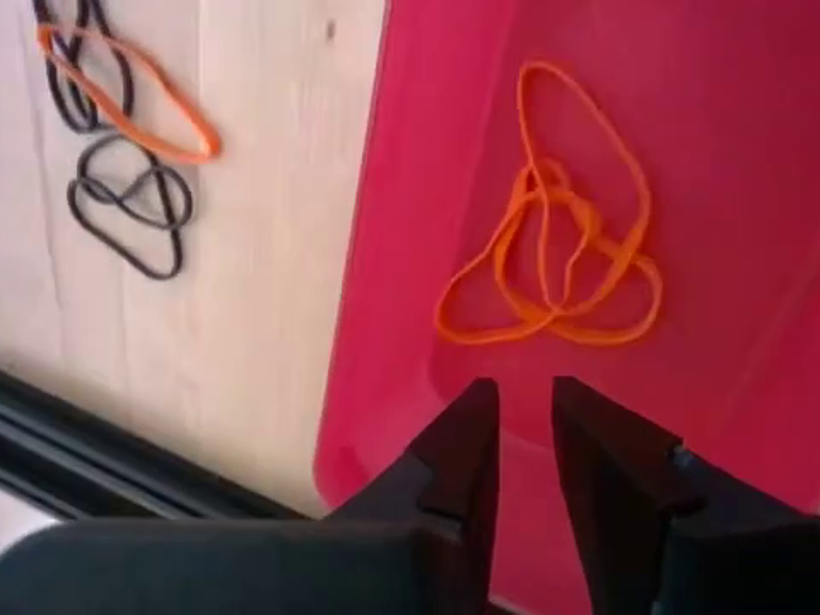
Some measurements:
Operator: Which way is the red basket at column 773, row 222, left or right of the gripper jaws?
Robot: right
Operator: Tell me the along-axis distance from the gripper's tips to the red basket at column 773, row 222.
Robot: 6.8 centimetres
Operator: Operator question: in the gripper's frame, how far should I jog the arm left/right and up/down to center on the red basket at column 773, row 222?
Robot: 8.0 centimetres right, then 2.5 centimetres up
